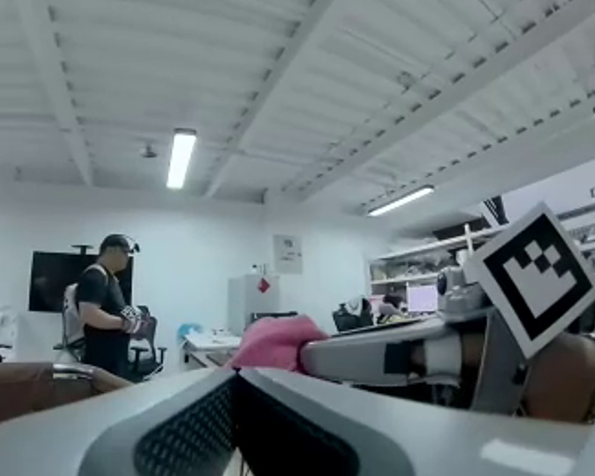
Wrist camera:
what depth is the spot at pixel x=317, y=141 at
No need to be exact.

11 feet

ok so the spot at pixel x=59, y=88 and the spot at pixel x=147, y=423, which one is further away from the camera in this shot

The spot at pixel x=59, y=88

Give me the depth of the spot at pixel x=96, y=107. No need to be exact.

7 feet

